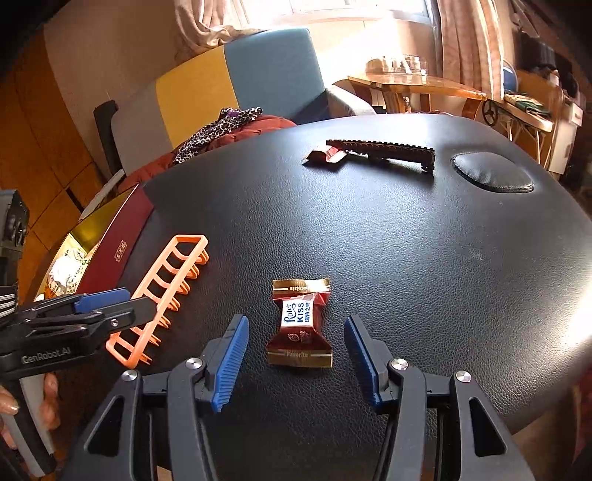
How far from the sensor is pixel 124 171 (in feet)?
3.158

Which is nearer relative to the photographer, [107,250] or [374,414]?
[374,414]

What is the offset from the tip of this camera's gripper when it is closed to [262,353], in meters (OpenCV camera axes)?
(-0.023, 0.028, 0.018)

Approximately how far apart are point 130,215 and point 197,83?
875 mm

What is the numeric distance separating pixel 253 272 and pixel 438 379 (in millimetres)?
164

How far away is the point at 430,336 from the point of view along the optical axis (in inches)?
4.92

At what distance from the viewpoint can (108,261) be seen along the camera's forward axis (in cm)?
21.8

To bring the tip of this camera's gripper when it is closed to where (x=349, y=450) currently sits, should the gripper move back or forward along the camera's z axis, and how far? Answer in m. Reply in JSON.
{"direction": "back", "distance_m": 0.036}

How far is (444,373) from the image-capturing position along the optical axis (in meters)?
0.106

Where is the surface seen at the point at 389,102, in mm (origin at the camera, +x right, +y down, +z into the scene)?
(357, -595, 656)

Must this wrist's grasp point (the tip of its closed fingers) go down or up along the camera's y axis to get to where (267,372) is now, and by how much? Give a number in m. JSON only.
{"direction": "down", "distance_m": 0.038}

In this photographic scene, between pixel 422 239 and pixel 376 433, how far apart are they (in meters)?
0.156

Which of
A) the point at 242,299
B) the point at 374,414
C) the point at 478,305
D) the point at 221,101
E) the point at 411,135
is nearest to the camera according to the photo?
the point at 374,414

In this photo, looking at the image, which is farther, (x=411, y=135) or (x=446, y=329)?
(x=411, y=135)

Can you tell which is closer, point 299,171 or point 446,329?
point 446,329

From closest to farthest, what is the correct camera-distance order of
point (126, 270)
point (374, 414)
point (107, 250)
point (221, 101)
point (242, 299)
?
point (374, 414)
point (242, 299)
point (107, 250)
point (126, 270)
point (221, 101)

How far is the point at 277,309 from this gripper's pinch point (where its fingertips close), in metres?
0.041

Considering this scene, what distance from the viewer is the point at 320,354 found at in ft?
0.415

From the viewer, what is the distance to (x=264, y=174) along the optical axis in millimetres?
315

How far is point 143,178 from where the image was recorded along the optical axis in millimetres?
763

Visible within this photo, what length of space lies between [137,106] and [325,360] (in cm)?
134.2

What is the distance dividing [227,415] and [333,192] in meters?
0.239

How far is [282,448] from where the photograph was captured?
0.334 feet

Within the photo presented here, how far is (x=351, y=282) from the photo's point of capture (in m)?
0.168

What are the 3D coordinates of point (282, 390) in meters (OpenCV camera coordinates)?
(-0.008, 0.083, 0.128)

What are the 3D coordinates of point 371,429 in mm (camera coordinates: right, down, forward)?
(44, 98, 99)
